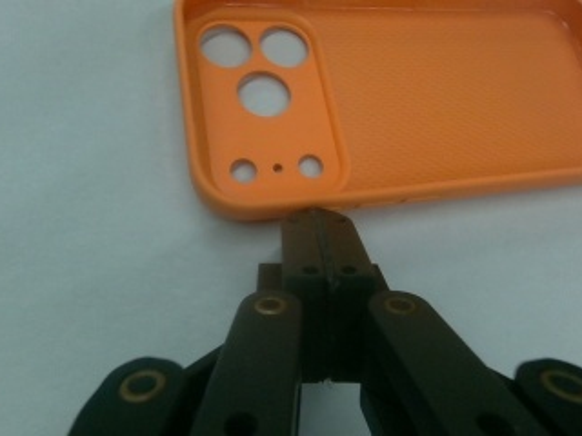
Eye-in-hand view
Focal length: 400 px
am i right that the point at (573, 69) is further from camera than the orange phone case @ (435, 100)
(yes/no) Yes
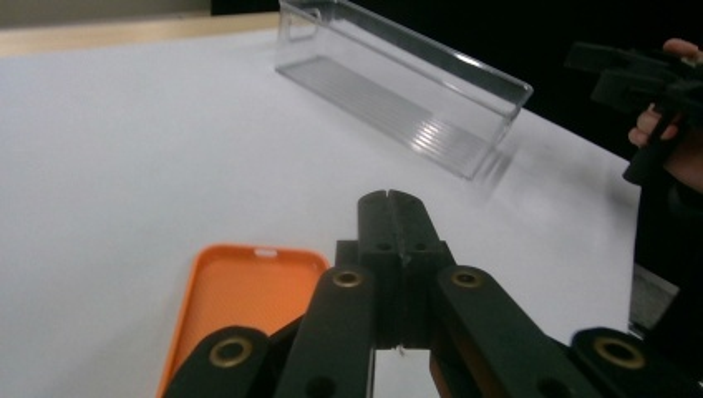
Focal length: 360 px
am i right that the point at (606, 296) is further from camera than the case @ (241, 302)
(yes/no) Yes
